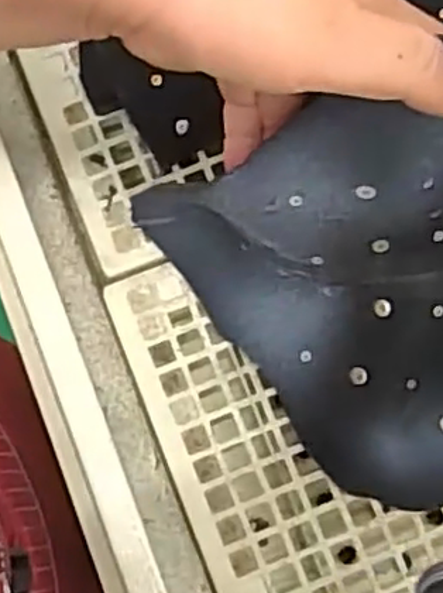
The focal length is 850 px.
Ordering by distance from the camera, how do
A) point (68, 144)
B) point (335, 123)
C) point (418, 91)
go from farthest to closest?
1. point (68, 144)
2. point (335, 123)
3. point (418, 91)

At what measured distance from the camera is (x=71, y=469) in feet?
1.24

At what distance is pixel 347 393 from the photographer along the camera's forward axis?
0.34 metres

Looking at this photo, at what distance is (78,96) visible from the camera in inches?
16.13

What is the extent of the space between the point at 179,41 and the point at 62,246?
0.17m

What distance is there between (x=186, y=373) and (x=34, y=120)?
5.76 inches

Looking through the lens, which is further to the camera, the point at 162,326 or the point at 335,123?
the point at 162,326

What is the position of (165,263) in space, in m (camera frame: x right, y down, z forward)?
(-0.025, -0.015, 0.388)

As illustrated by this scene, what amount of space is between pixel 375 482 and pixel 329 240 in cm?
10.7

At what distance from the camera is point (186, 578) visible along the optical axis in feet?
1.17

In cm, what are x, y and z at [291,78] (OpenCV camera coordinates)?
(2.0, -6.1, 23.7)

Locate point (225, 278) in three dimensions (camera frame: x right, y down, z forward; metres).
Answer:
(0.002, -0.008, 0.372)

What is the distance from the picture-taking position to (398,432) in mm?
340

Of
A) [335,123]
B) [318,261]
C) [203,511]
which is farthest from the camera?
[203,511]

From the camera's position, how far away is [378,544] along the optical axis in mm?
354

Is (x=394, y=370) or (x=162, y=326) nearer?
(x=394, y=370)

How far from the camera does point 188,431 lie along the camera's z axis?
1.213 ft

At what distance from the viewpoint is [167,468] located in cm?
36.7

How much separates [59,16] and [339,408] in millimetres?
186

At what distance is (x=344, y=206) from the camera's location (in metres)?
0.30

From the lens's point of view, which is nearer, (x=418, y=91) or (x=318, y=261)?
(x=418, y=91)

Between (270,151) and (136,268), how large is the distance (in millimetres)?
121

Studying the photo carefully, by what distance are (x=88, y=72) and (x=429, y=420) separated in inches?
8.66
